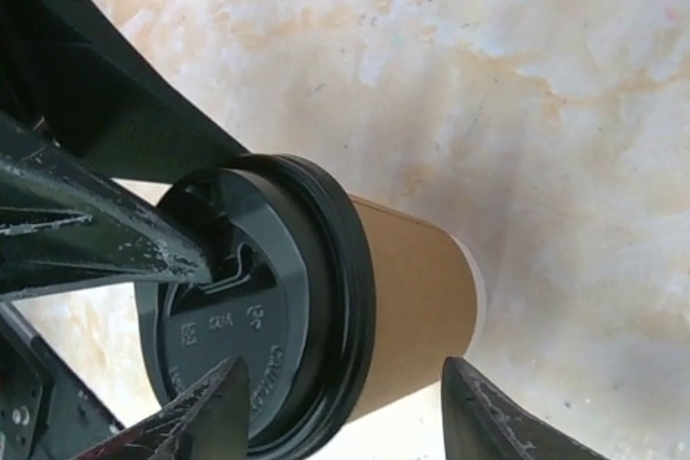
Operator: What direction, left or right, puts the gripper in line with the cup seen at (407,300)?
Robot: right
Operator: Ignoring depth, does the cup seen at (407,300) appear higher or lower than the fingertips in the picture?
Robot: higher
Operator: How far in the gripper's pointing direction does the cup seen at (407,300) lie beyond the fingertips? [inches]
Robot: 1.4
